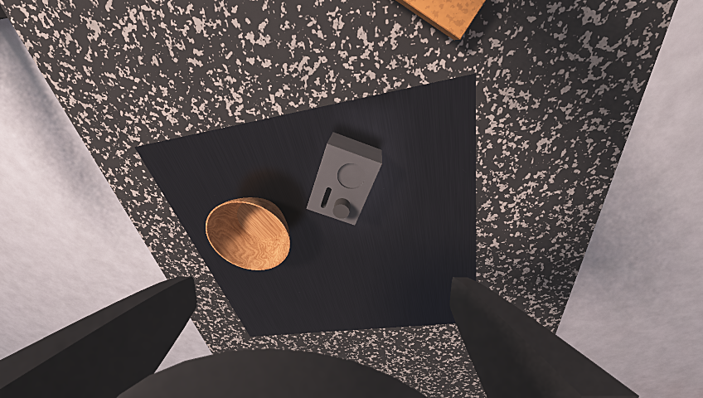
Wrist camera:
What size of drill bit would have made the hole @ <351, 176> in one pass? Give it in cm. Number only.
3.2
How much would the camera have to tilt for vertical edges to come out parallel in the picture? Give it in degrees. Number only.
60
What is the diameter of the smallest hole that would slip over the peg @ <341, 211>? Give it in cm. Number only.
1.9
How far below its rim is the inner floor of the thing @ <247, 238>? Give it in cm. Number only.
4.5
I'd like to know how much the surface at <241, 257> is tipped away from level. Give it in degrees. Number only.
70
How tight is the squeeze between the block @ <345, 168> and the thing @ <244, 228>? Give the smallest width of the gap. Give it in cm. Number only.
3.8
